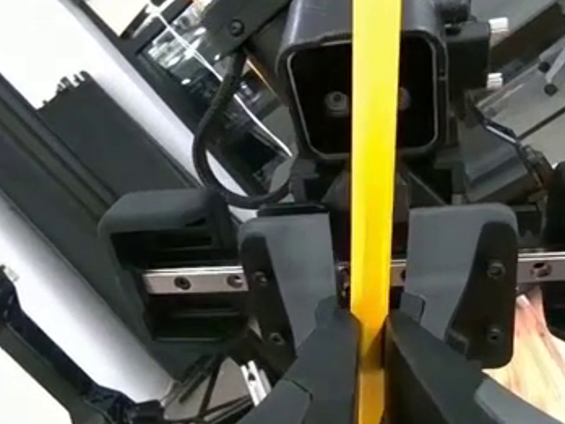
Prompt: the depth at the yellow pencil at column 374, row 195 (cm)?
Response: 9.3 cm

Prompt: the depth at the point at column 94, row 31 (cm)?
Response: 366.9 cm

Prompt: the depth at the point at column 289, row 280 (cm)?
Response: 15.6 cm

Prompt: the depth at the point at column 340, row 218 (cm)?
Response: 16.7 cm

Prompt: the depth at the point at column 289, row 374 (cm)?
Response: 7.4 cm

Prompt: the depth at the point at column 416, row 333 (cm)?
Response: 9.0 cm

